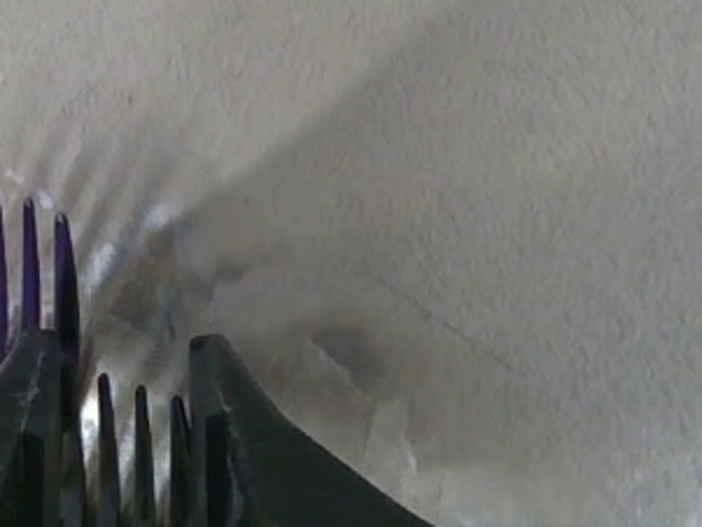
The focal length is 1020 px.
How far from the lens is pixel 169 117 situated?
14.7cm

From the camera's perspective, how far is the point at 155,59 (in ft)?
0.48

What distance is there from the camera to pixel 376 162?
0.473 ft

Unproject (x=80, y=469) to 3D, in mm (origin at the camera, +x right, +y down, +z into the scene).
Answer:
(-41, 32, 151)

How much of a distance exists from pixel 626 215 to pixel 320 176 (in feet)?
0.13

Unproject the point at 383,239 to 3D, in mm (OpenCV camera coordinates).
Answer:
(4, -3, 146)

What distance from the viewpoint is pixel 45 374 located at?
120mm

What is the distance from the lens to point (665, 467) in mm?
148

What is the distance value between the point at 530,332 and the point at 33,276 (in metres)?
0.07

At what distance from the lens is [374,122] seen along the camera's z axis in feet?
0.47

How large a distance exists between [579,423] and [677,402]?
13mm

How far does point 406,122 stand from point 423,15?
0.01 metres

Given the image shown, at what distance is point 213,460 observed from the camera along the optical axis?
11.7cm

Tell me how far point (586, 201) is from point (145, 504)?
0.253 ft

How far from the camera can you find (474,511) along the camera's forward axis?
0.501ft

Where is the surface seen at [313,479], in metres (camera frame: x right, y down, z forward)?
(-0.004, 0.019, 0.093)

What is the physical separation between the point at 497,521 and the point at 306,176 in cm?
5.6

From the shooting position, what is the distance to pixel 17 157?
0.15 metres
